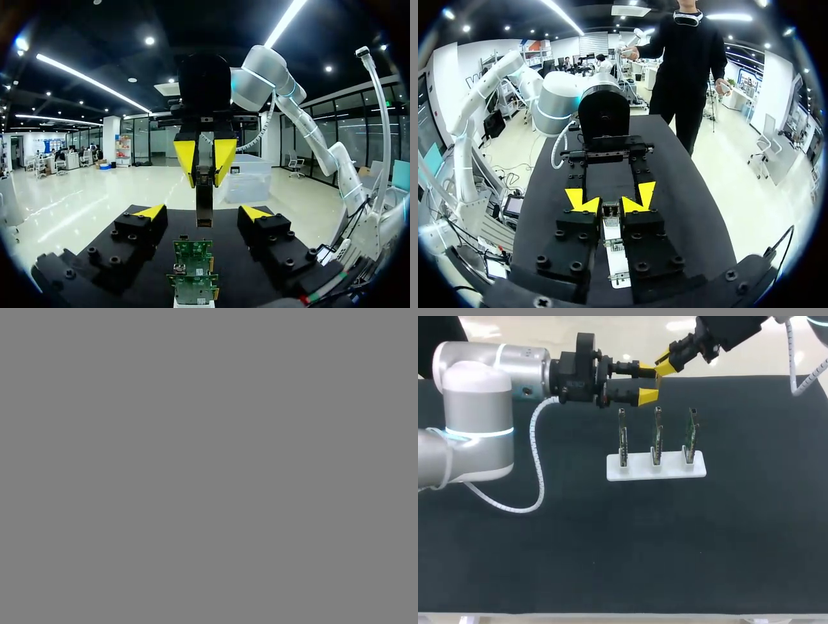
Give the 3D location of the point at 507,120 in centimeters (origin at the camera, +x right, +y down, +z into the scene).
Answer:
(-300.0, -81.7, 281.0)

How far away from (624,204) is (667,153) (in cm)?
50.5

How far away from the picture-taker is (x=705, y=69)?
60.7 centimetres

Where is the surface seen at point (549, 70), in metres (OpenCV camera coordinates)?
(-1.391, -1.678, 2.257)

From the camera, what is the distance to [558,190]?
1.409ft

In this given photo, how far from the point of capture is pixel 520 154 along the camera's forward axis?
1764 millimetres

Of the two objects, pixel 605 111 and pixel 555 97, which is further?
pixel 555 97

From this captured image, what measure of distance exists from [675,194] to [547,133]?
17.00 inches

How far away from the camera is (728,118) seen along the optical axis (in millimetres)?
2585

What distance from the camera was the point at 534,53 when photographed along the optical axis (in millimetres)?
3798

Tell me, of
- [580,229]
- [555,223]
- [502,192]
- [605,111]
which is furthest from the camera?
[502,192]

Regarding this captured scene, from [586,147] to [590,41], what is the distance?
20.658ft

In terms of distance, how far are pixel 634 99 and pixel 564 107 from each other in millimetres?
2505

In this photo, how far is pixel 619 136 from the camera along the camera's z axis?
0.190 meters

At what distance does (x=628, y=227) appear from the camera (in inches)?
2.81

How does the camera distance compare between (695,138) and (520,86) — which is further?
(695,138)

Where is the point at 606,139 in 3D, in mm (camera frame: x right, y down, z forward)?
(-12, -14, 187)

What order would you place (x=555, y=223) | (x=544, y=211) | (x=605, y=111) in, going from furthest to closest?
(x=544, y=211)
(x=555, y=223)
(x=605, y=111)

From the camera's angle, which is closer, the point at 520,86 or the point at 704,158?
the point at 520,86

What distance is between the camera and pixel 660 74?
802mm

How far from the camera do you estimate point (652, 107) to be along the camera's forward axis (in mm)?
987

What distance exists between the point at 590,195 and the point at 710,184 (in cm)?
147.6

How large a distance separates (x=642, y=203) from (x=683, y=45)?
90.6 centimetres
